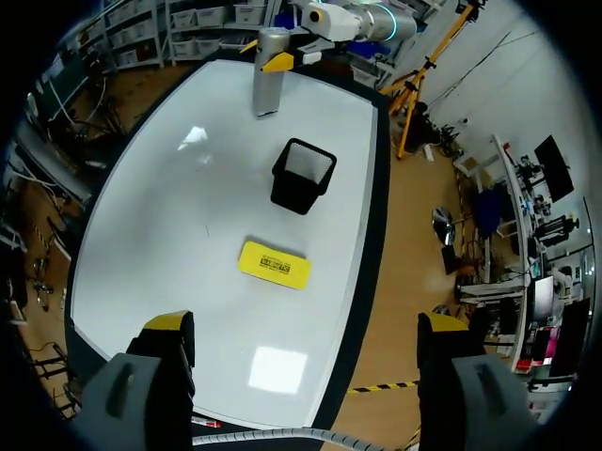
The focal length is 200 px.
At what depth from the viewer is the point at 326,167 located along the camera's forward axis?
1.002ft

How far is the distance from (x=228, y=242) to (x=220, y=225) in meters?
0.034

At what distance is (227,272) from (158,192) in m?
0.211

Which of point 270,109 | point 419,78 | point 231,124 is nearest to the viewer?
point 270,109

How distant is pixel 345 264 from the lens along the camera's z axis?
352mm

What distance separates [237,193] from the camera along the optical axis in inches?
13.34

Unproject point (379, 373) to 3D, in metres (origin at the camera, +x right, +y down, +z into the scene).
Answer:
(0.511, 0.999, 1.044)

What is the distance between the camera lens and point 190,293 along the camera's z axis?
10.80 inches

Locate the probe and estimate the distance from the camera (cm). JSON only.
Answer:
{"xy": [268, 84], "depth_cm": 26.6}

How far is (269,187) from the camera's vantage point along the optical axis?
35.6 centimetres

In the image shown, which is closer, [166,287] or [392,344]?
[166,287]

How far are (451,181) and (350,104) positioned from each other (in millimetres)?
1968

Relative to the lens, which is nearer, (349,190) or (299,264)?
(299,264)

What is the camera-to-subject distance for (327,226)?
362 mm

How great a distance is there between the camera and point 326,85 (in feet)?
1.609

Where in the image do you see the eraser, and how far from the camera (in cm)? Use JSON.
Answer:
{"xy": [274, 264], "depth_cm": 29.5}

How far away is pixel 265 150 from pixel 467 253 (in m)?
2.148

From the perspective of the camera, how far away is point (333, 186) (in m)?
0.389

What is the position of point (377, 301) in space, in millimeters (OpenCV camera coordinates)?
(470, 467, 1185)
